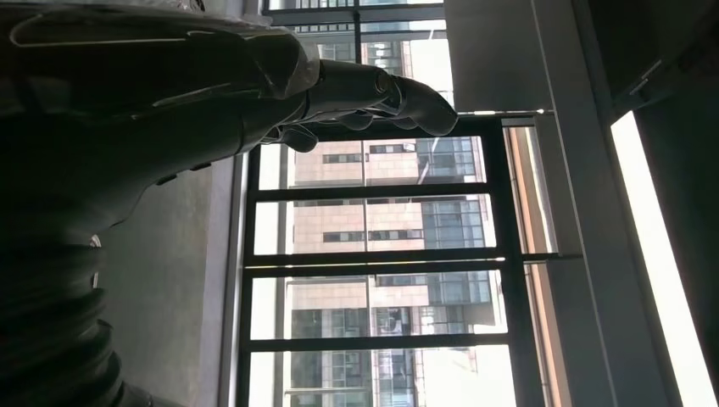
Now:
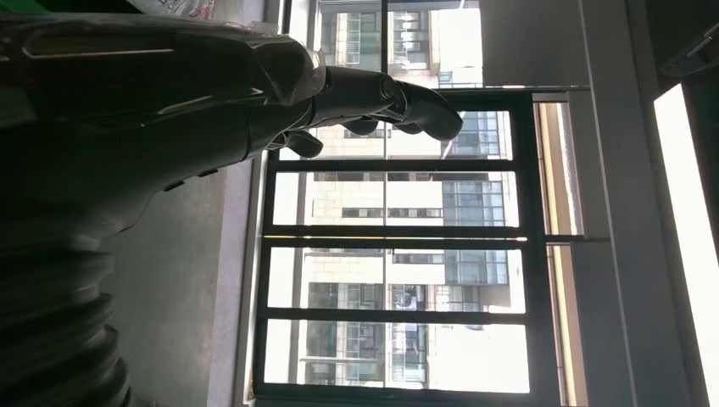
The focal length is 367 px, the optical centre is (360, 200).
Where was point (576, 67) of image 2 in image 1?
[541, 93]
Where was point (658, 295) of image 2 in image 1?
[631, 308]
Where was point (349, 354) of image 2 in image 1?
[336, 383]
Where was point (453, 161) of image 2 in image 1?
[429, 185]
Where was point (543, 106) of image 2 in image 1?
[512, 130]
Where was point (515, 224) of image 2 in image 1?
[493, 244]
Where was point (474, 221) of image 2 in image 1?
[454, 241]
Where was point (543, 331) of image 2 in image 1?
[527, 350]
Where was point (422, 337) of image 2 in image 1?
[409, 360]
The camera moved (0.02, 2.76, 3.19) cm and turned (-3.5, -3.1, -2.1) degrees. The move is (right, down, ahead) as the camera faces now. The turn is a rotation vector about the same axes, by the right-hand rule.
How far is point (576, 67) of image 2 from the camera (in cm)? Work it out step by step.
Match in image 1: (541, 93)
Lens distortion: small
With the camera's turn undone = (541, 93) rotated by (3.5, 3.1, 2.1) degrees = (575, 72)
Shift in y = 72 - 67 = 5 px, too small to triangulate
Depth ~ 253.6 cm
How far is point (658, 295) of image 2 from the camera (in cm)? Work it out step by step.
Match in image 1: (631, 308)
Lens distortion: small
With the camera's turn undone = (631, 308) rotated by (3.5, 3.1, 2.1) degrees = (654, 298)
Shift in x = 654 - 658 = -4 px, too small to triangulate
Depth ~ 193.3 cm
